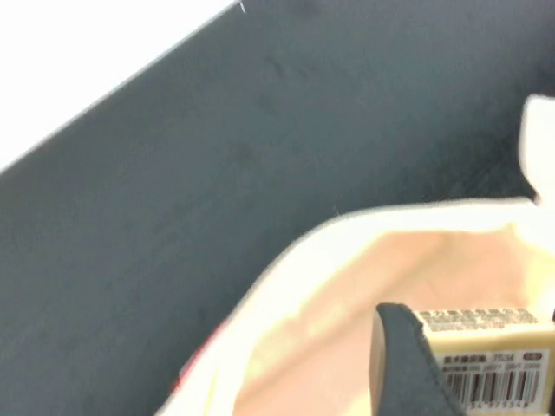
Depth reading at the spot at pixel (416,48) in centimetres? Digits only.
32.4
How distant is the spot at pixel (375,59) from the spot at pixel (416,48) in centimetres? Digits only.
2.8
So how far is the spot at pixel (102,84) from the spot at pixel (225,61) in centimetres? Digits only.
7.1
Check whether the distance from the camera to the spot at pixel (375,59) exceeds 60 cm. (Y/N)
N
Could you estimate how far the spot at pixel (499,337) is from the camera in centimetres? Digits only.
10.3
